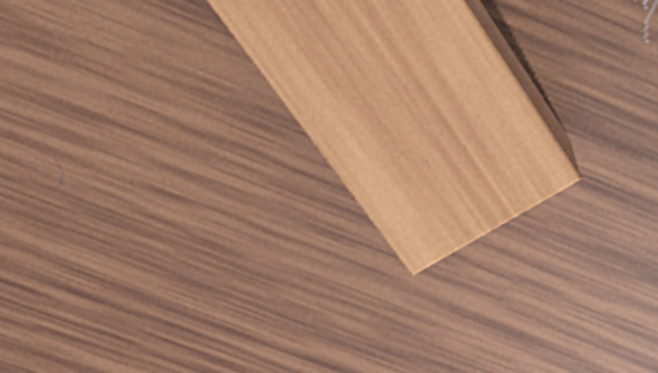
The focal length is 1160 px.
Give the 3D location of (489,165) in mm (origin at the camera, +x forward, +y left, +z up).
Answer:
(245, -34, 4)

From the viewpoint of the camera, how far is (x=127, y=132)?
0.897ft

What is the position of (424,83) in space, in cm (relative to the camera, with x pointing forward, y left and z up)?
(23.8, -2.0, 2.1)

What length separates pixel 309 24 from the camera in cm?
23.5

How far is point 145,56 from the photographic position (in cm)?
26.5

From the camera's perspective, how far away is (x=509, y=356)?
291 mm

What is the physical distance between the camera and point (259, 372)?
11.76 inches

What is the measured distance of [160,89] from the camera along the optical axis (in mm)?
268

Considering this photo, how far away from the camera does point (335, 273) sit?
285mm

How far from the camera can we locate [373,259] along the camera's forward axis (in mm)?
283

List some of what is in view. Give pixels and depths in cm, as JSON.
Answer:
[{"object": "block", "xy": [376, 42], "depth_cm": 23.5}]
